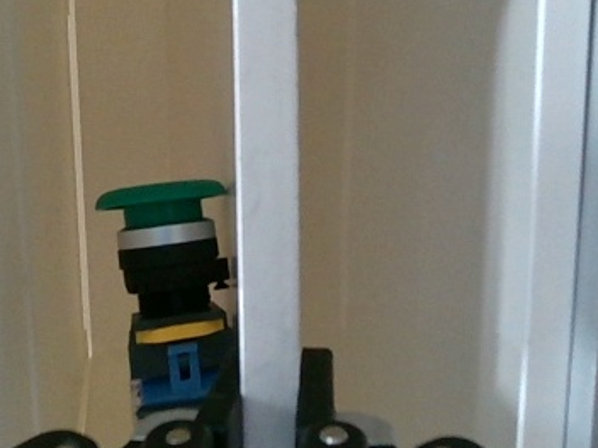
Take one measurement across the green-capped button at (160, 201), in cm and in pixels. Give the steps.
Real size ≈ 1.2 cm
Opposite edges: (158, 184), (163, 225)
Apparent size = √((163 - 158)² + (225 - 184)²) = 41 px
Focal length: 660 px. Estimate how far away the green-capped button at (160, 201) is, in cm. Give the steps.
Depth = focal length × real size / apparent size = 660 × 1.2 / 41 = 19.3 cm
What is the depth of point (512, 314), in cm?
16.1
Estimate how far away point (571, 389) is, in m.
0.153
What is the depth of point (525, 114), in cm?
15.1
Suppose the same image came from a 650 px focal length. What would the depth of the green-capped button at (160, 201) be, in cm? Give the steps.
Depth = focal length × real size / apparent size = 650 × 1.2 / 41 = 19.0 cm
